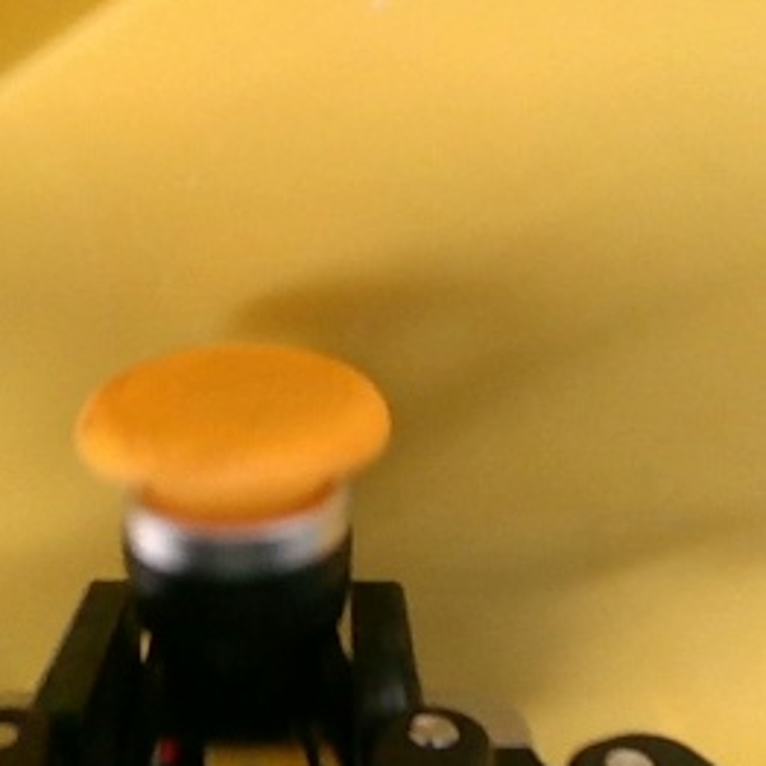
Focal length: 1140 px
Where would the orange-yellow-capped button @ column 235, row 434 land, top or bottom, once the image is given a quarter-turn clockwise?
top
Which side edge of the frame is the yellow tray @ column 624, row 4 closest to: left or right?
right
